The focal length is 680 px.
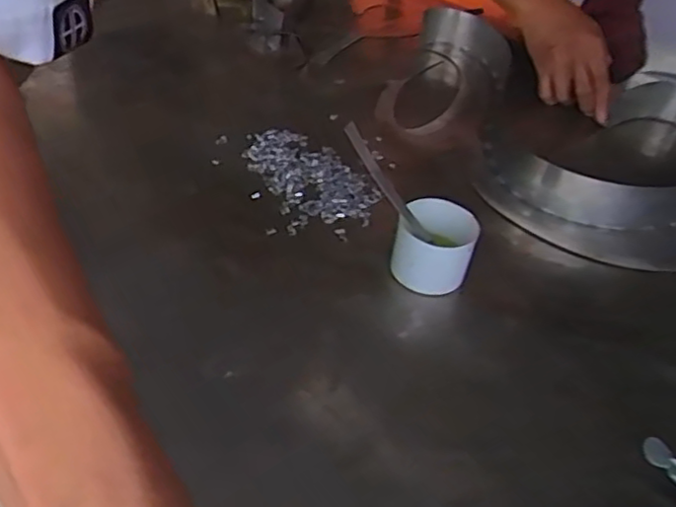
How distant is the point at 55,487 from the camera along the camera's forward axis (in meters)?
0.16

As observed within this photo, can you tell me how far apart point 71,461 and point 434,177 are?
569 millimetres

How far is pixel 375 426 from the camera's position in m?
0.46

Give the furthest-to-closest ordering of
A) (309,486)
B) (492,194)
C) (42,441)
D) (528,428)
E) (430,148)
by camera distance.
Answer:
1. (430,148)
2. (492,194)
3. (528,428)
4. (309,486)
5. (42,441)

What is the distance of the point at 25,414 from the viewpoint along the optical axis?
0.17 metres

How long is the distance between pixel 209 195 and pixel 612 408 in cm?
39.1

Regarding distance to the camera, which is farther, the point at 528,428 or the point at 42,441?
the point at 528,428

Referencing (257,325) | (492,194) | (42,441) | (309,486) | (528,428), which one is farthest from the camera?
(492,194)

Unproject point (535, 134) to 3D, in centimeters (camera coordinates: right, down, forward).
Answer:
(26.3, -15.8, 90.4)

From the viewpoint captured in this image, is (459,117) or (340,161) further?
(459,117)

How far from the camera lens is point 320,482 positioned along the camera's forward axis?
0.41 metres

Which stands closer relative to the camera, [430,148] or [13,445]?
[13,445]

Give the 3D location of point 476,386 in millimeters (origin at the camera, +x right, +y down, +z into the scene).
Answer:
(99, 95, 486)

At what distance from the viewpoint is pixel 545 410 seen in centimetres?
47.2

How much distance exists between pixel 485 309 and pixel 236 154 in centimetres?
30.4

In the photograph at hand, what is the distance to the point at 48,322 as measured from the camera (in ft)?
0.61

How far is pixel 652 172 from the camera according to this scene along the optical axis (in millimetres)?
821

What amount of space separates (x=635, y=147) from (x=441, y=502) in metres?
0.57

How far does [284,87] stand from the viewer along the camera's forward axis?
83.6 cm

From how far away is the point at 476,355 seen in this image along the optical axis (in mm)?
509

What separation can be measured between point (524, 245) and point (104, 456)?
1.762ft

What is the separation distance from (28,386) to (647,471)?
39.6 centimetres

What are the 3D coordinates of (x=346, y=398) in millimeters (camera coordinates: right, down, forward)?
(6, 101, 471)
